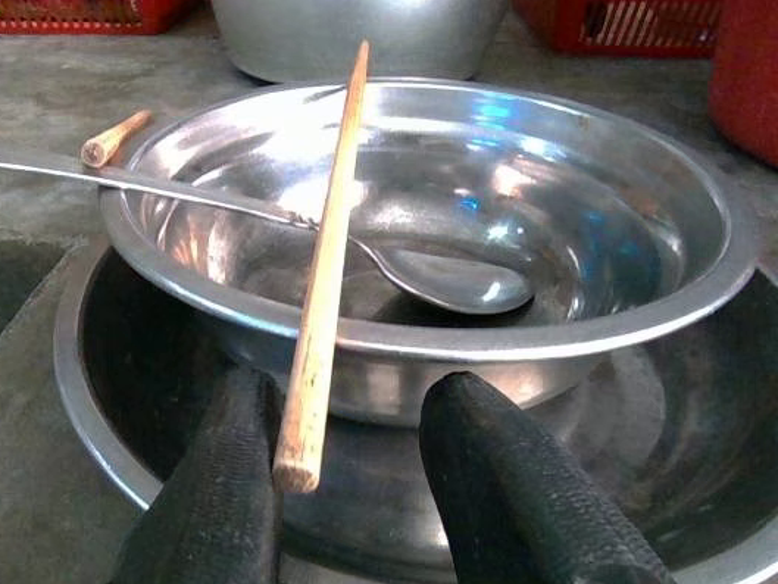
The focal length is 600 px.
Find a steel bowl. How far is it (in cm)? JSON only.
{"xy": [280, 38], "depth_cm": 35.2}
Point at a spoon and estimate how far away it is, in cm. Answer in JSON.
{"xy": [465, 286], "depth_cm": 18.1}
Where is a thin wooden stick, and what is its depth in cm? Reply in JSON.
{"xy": [299, 453], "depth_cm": 7.6}
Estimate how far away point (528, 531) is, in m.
0.06
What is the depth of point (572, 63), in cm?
43.2
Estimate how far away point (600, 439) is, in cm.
14.2
